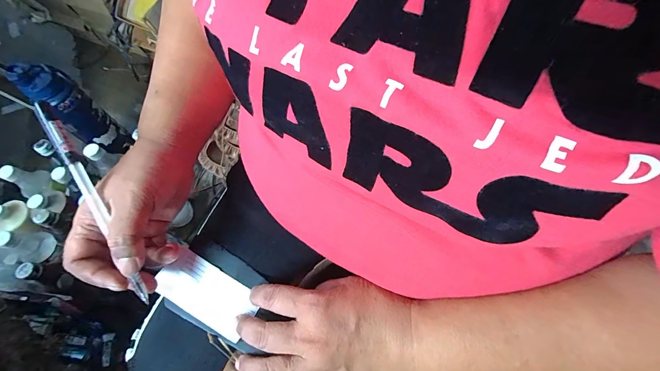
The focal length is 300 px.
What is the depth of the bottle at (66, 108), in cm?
70.0
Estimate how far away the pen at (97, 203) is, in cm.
23.1
